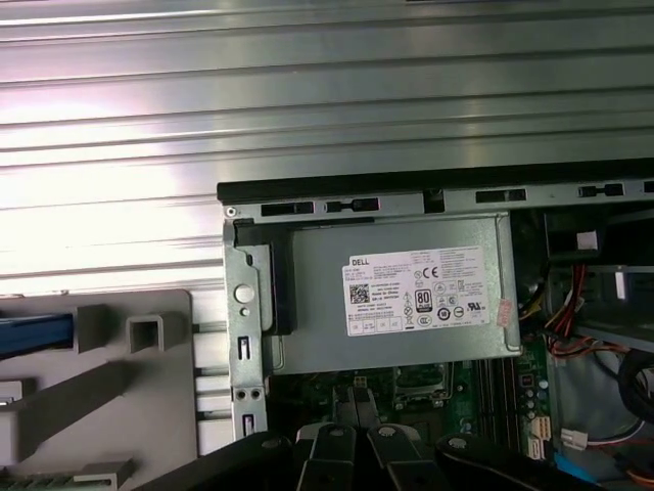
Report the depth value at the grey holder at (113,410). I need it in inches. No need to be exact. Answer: 14 in.
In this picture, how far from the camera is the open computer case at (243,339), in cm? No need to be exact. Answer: 20 cm.
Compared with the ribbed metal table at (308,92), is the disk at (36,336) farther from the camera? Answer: No.
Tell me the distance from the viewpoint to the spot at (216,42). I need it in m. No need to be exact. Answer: 0.38 m.
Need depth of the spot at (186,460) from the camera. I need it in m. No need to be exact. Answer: 0.36 m.
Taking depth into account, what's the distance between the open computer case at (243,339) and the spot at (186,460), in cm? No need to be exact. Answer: 23 cm.
